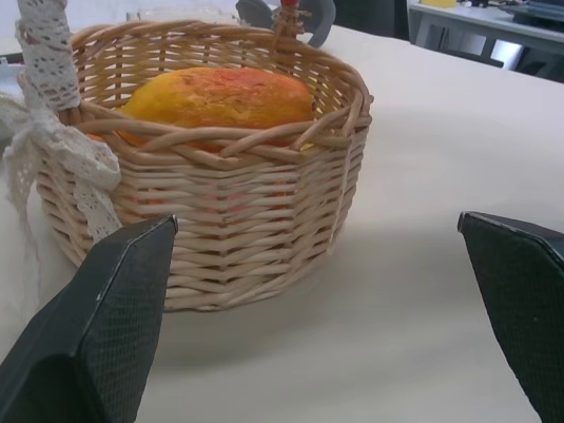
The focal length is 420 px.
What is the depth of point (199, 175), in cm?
16.8
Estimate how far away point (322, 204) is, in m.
0.207
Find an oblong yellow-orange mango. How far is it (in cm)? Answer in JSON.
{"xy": [217, 100], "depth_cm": 23.3}
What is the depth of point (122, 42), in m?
0.277
